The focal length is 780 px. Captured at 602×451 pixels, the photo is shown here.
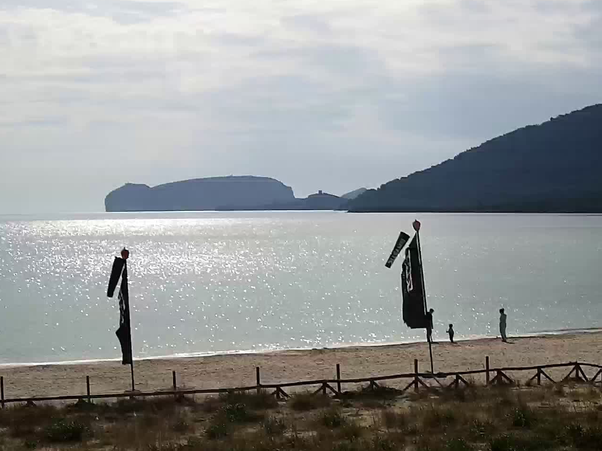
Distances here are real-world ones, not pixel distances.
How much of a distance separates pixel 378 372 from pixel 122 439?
13177mm

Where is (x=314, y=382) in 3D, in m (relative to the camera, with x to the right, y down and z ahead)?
(0.32, 3.66, 18.26)

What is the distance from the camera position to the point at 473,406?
15615mm

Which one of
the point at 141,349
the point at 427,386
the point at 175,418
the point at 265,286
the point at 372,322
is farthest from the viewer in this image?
the point at 265,286

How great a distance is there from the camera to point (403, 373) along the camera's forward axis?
25385 millimetres

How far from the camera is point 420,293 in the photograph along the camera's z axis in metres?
19.0

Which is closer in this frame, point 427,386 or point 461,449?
point 461,449

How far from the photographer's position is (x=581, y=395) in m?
16.7

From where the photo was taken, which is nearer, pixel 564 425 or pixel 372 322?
pixel 564 425

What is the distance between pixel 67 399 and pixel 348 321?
3130 cm

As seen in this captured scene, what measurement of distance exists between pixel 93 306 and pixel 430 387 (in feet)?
153

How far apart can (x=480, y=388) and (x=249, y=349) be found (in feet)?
71.7

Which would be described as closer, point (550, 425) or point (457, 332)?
point (550, 425)

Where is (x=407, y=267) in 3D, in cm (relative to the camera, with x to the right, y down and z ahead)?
(262, 105, 1912)

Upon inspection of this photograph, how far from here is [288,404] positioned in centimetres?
1742

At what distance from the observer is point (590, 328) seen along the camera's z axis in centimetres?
4133

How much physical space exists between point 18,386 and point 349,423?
51.0ft

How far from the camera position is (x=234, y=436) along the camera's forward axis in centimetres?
1393

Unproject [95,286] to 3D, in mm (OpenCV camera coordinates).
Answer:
(-20238, 6103, 78971)

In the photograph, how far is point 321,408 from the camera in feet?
55.0

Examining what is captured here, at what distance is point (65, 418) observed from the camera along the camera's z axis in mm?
16298

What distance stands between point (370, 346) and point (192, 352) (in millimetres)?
8855

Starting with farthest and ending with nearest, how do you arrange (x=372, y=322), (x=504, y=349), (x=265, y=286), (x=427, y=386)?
(x=265, y=286) → (x=372, y=322) → (x=504, y=349) → (x=427, y=386)
